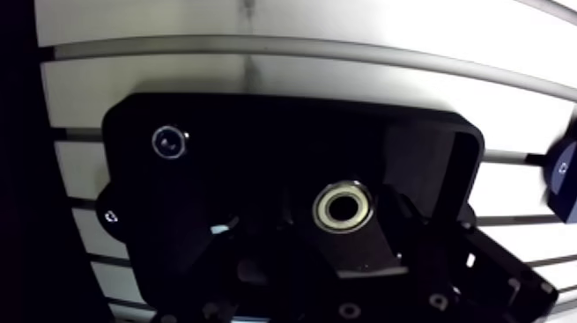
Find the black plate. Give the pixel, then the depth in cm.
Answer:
(258, 137), 16.4 cm

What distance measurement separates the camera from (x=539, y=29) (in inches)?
5.78

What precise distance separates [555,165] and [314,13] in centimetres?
18.7

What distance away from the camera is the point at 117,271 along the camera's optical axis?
0.725ft

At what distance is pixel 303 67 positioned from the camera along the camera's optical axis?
0.16 metres

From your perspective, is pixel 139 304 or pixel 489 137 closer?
pixel 489 137

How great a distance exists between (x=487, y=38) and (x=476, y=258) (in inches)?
4.55

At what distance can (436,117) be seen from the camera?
16.4 centimetres

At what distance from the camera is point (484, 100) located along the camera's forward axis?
16.8 centimetres

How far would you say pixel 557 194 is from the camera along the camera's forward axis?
0.19 meters

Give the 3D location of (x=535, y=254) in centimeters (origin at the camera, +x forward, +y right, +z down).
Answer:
(22.6, 21.3, 7.9)

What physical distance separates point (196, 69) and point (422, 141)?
0.12m

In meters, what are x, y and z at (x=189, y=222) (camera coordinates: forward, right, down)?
(0.181, -0.055, 0.034)

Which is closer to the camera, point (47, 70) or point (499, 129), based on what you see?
point (47, 70)

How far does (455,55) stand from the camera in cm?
15.6

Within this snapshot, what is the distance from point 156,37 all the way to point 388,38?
11.6 cm

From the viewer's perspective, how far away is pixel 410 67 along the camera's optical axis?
6.45 inches
